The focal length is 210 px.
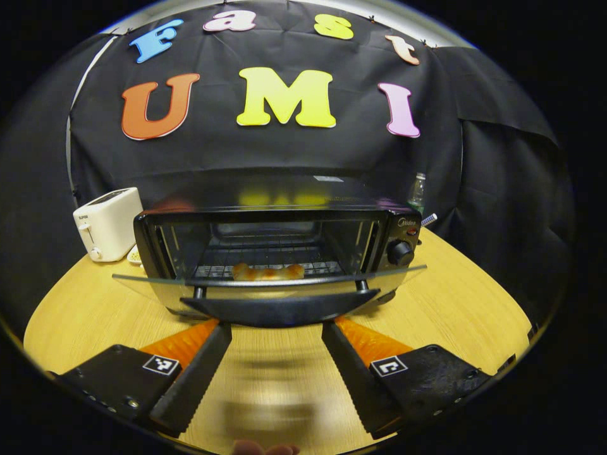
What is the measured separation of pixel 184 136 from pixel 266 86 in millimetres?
335

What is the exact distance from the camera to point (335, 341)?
11.0 centimetres

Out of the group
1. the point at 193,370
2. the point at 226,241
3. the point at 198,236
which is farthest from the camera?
the point at 226,241

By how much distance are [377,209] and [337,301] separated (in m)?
0.121

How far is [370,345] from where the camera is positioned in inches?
3.63

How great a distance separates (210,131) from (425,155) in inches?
31.96

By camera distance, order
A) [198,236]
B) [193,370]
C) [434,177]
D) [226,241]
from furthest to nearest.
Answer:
[434,177]
[226,241]
[198,236]
[193,370]

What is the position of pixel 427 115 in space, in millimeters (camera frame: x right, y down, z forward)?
(541, -536, 606)

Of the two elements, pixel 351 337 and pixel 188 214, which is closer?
pixel 351 337

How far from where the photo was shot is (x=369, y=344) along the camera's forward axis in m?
0.093

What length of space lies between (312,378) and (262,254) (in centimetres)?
23.5

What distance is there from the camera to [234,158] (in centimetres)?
58.0

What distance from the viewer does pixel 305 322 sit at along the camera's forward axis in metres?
0.111

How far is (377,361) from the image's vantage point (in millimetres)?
70

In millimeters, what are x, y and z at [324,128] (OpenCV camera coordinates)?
(77, -380, 609)

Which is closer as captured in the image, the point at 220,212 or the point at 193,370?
the point at 193,370

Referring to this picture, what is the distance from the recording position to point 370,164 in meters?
0.674

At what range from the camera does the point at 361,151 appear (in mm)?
654

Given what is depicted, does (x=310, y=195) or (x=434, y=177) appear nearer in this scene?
(x=310, y=195)

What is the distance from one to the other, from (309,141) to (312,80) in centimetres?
28.7

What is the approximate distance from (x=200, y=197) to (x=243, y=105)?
529mm

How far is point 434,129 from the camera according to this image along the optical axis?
62.9 cm

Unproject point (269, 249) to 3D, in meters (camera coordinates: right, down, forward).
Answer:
(-0.061, 0.044, 0.353)
